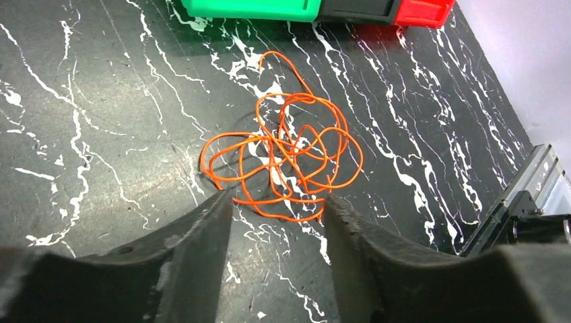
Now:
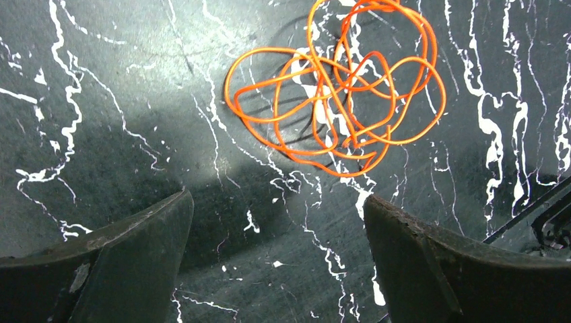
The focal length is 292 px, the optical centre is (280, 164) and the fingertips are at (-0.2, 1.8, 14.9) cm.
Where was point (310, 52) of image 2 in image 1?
[260, 134]
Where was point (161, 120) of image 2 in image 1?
[152, 188]
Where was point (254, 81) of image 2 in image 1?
[222, 155]
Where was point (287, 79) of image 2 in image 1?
[246, 153]
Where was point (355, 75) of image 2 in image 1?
[295, 146]
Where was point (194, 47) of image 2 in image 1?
[176, 135]
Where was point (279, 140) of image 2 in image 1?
[247, 197]
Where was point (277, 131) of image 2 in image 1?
[244, 190]
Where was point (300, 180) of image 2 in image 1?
[269, 231]
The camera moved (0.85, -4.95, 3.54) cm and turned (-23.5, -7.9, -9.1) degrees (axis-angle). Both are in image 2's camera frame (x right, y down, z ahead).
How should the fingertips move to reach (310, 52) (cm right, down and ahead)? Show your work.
In image 1: (260, 134)
Lens distortion: small
With the camera's turn undone = (260, 134) rotated by (23.5, 7.9, 9.1) degrees = (317, 0)
Shift in y = 0 - 52 = -52 px
Pixels from centre = 0 - 164 = -164 px
Depth = (focal length * move down - pixels from centre * move ahead) / shift = (292 * (-4.95) - (-164) * 3.54) / (-52) = (-1445.4 - (-580.56)) / (-52) = -864.84 / (-52) = 16.6 cm
Right of the camera = (x - centre x) * depth / focal length = (310 - 280) * 16.6 / 292 = 1.7 cm
Down from the camera = (y - centre y) * depth / focal length = (52 - 164) * 16.6 / 292 = -6.4 cm
Offset = (right, down, depth) - fingertips = (1.7, -6.4, 16.6) - (-0.2, 1.8, 14.9) = (1.9, -8.2, 1.7) cm
Would closing now pinch that exact spot? no
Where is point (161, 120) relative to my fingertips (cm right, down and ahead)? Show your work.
In image 1: (152, 188)
Lens distortion: small
With the camera's turn undone = (152, 188) rotated by (23.5, 7.9, 9.1) degrees = (199, 48)
Shift in y = 48 - 120 = -72 px
Pixels from centre = 48 - 164 = -116 px
Depth = (focal length * move down - pixels from centre * move ahead) / shift = (292 * (-4.95) - (-116) * 3.54) / (-72) = (-1445.4 - (-410.64)) / (-72) = -1034.76 / (-72) = 14.4 cm
Right of the camera = (x - centre x) * depth / focal length = (161 - 280) * 14.4 / 292 = -5.9 cm
Down from the camera = (y - centre y) * depth / focal length = (120 - 164) * 14.4 / 292 = -2.2 cm
Offset = (right, down, depth) - fingertips = (-5.9, -2.2, 14.4) - (-0.2, 1.8, 14.9) = (-5.7, -4.0, -0.5) cm
Would closing now pinch that exact spot? no
